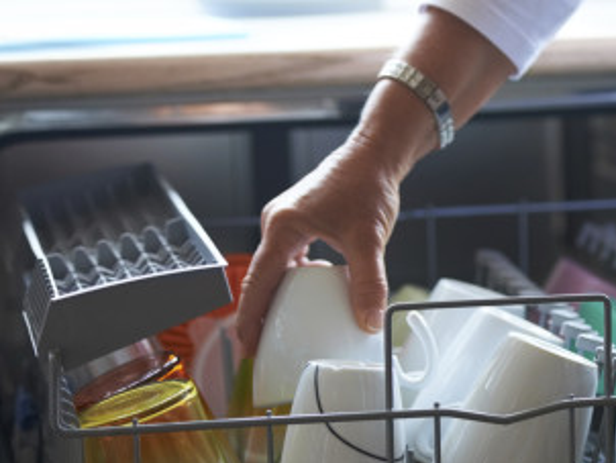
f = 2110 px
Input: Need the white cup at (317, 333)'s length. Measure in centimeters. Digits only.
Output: 11.0
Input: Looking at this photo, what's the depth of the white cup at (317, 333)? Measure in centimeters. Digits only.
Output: 141.3
